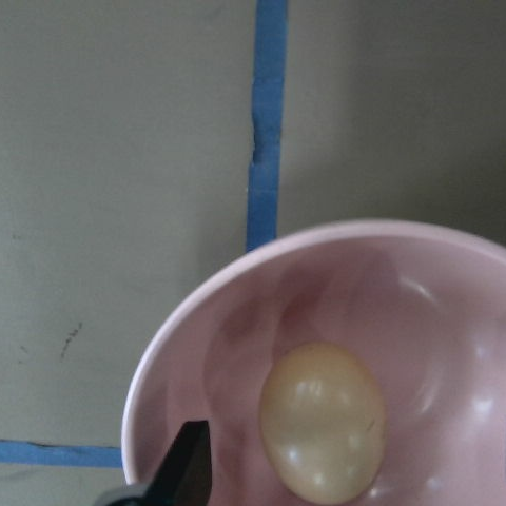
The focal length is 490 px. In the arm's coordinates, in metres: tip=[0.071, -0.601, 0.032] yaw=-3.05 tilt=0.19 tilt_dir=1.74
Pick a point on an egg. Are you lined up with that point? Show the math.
Egg: pixel (322, 403)
Where the gripper would land: (354, 429)
Offset right in the image: about -0.011 m
Offset up in the image: about 0.011 m
Image right, in the arm's axes = (cos(yaw), sin(yaw)) = (cos(-3.05), sin(-3.05)) = (-0.996, -0.091)
Image up, in the arm's axes = (-sin(yaw), cos(yaw)) = (0.091, -0.996)
Move = offset right * image right + offset up * image up = -0.011 * (-0.996, -0.091) + 0.011 * (0.091, -0.996) = (0.012, -0.010) m
New position = tip + move = (0.071, -0.601) + (0.012, -0.010) = (0.083, -0.611) m
Length of the move = sqrt(0.012^2 + (-0.010)^2) = 0.016 m
Lined up (within 0.02 m)? 0.016 < 0.02, so yes
